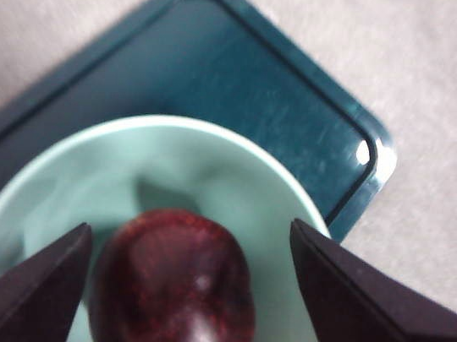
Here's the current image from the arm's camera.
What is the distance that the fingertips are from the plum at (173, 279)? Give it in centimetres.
Roughly 1.6 centimetres.
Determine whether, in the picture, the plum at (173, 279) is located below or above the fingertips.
Below.
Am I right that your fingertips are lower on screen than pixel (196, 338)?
No.
